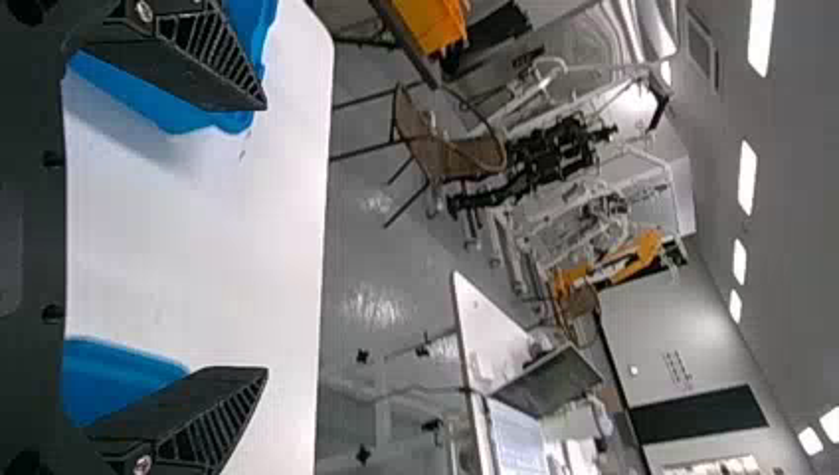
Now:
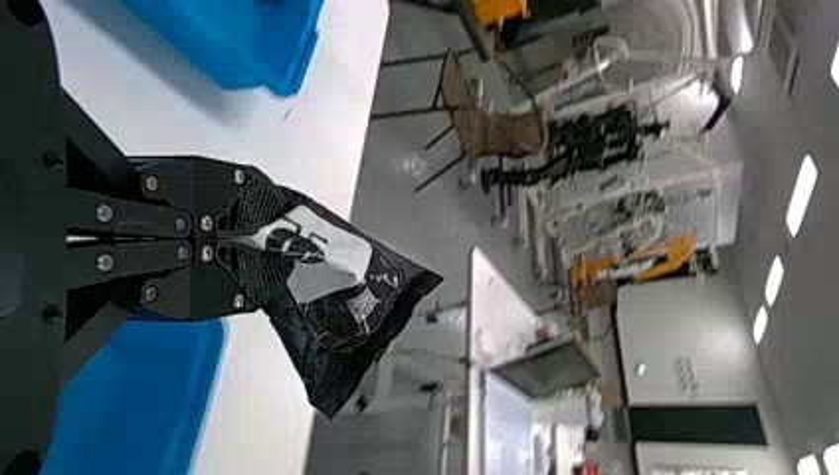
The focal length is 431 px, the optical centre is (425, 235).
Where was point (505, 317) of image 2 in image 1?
[496, 338]
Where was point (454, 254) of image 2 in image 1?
[433, 285]
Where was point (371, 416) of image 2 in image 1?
[374, 467]
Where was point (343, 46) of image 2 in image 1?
[292, 82]
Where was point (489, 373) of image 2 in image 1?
[490, 399]
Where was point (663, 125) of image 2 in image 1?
[611, 130]
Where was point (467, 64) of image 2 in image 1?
[417, 95]
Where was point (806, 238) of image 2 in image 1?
[757, 218]
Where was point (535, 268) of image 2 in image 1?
[514, 286]
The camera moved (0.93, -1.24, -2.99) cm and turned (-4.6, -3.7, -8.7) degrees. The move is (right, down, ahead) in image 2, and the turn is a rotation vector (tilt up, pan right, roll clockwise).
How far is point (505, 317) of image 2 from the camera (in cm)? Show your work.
Same point in image 1: (496, 338)
Lens distortion: small
Without the rotation = (496, 338) rotated by (4.6, 3.7, 8.7) degrees = (510, 315)
Shift in x = 510 − 505 = 5 px, too small to triangulate
Estimated depth ≈ 127.8 cm
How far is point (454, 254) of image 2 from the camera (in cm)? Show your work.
Same point in image 1: (433, 285)
Lens distortion: small
Without the rotation = (433, 285) rotated by (4.6, 3.7, 8.7) degrees = (456, 253)
Shift in x = 456 − 454 = 2 px, too small to triangulate
Estimated depth ≈ 279.4 cm
